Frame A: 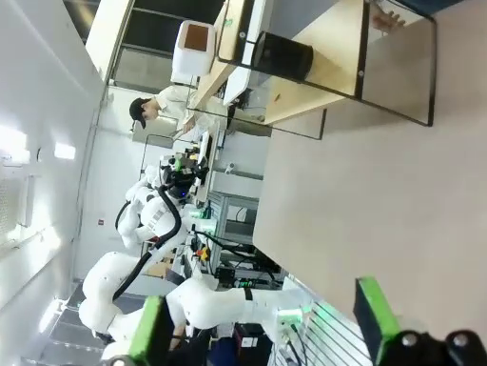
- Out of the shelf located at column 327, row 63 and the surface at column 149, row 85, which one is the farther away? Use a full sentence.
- Checking the shelf located at column 327, row 63 against the surface at column 149, row 85, the farther from the camera turns out to be the surface at column 149, row 85.
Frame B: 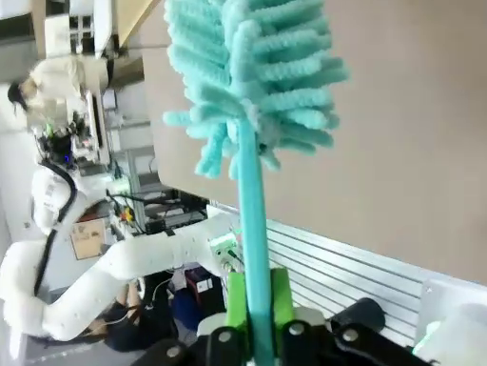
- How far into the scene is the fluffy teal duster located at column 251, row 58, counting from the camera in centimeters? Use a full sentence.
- From where the picture was taken, the fluffy teal duster located at column 251, row 58 is about 14cm away.
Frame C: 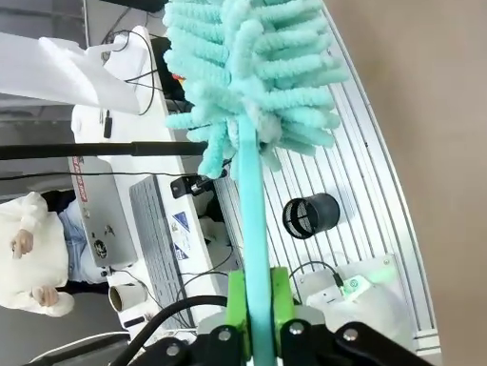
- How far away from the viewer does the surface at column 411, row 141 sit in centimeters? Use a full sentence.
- From where the picture was taken, the surface at column 411, row 141 is about 46cm away.
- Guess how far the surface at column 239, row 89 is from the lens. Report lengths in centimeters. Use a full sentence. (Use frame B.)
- The surface at column 239, row 89 appears at a camera distance of 14cm.
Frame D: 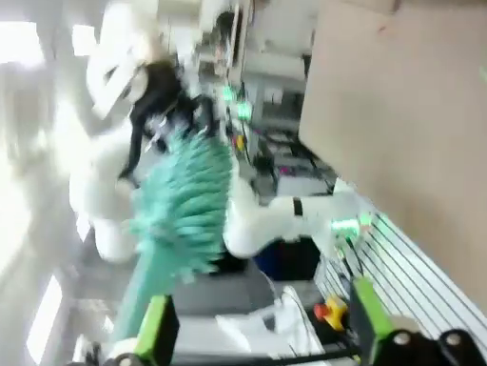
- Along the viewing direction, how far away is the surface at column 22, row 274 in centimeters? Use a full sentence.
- Measured from the camera, the surface at column 22, row 274 is 256cm away.
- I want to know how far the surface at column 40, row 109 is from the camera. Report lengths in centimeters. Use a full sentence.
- The distance between the lens and the surface at column 40, row 109 is 288cm.
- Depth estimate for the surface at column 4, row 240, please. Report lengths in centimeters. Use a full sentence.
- The camera sees the surface at column 4, row 240 at a depth of 225cm.
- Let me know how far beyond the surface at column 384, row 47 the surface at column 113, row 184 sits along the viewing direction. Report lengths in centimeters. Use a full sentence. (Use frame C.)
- The surface at column 113, row 184 is farther from the camera than the surface at column 384, row 47 by 53cm.
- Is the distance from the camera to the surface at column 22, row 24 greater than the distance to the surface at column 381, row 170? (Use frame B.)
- yes
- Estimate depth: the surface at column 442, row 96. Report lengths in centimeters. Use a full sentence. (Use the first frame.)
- From the lens, the surface at column 442, row 96 is about 48cm away.
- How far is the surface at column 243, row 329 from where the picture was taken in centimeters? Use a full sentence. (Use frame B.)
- The picture puts the surface at column 243, row 329 at a depth of 12cm.
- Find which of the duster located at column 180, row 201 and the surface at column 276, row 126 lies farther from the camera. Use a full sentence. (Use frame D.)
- Looking at the duster located at column 180, row 201 and the surface at column 276, row 126, the one further back is the surface at column 276, row 126.
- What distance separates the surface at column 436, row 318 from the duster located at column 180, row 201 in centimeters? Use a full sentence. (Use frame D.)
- The surface at column 436, row 318 and the duster located at column 180, row 201 sit about 57cm from each other.
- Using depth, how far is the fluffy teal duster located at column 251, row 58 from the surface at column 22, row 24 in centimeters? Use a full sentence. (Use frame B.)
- The estimated distance from the surface at column 22, row 24 to the fluffy teal duster located at column 251, row 58 is 654cm.
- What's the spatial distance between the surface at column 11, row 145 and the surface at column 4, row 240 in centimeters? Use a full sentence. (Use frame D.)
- A string stretched from the surface at column 11, row 145 to the surface at column 4, row 240 would measure 77cm.
